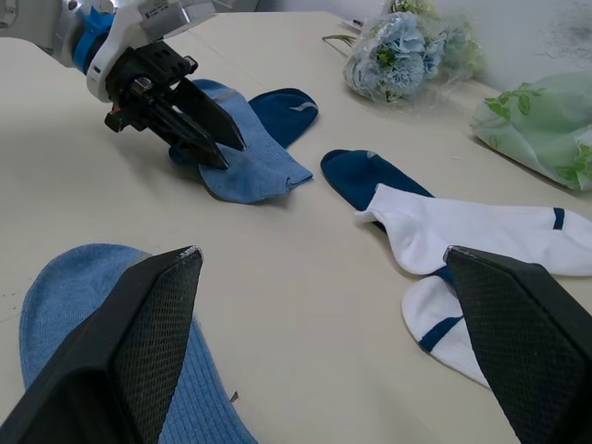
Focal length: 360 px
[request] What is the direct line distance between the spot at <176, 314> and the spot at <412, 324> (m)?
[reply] 0.184 meters
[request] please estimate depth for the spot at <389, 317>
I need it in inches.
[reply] 9.2 inches
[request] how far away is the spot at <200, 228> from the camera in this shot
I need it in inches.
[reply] 10.5 inches
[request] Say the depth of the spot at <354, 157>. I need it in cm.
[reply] 35.2 centimeters
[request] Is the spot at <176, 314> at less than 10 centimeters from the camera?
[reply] yes
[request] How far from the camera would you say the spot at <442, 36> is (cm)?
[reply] 46.8 centimeters
